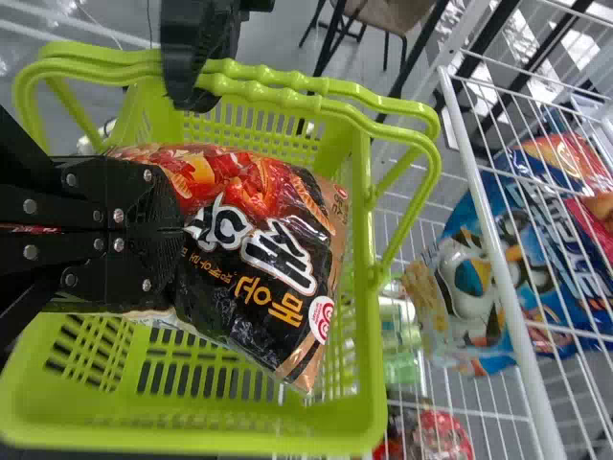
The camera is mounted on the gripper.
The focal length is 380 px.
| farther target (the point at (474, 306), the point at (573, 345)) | The point at (474, 306). |
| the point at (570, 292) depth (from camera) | 39.6 cm. |
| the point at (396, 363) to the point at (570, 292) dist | 43.5 cm. |
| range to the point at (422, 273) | 57.4 cm. |
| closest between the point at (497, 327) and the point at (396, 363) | The point at (497, 327). |
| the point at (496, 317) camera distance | 44.8 cm. |
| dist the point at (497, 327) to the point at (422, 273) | 14.5 cm. |
